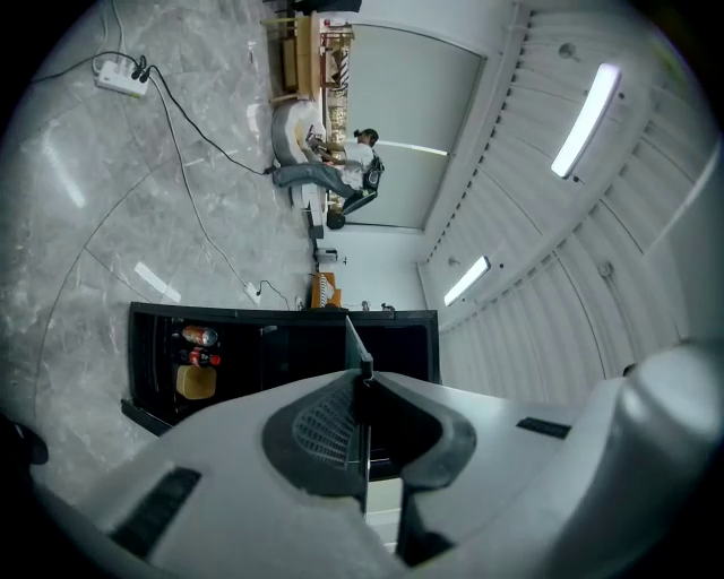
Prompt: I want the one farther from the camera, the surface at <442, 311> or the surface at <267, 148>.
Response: the surface at <442, 311>

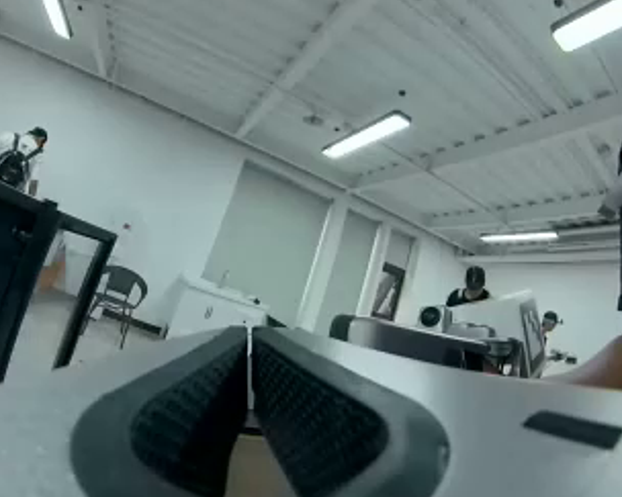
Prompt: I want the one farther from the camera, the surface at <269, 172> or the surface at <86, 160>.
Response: the surface at <269, 172>

